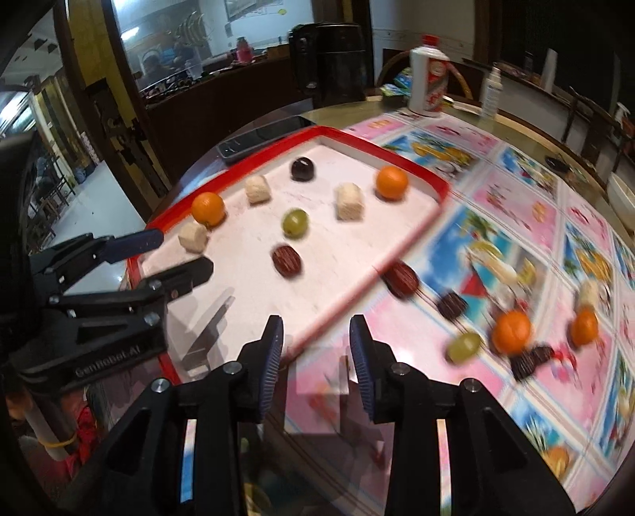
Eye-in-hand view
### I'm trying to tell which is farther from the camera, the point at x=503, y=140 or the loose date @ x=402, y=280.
The point at x=503, y=140, it's more distant.

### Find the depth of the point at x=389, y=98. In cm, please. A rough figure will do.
About 45 centimeters.

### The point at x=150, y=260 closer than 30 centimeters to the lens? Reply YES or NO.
YES

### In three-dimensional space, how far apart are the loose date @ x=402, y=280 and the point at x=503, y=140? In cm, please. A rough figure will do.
Straight line: 46 centimeters.

